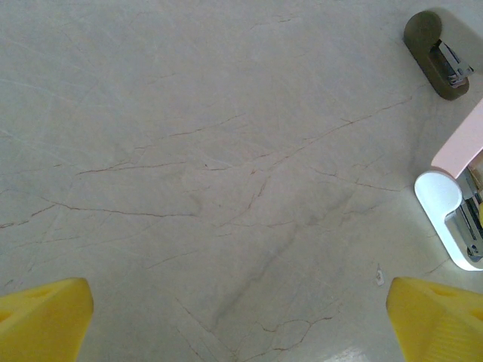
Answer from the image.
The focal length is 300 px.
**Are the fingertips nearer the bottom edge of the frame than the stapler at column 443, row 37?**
Yes

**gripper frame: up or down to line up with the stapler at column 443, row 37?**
Up

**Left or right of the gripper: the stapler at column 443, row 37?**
Right

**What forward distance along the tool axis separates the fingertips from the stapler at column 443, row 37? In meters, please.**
0.156 m

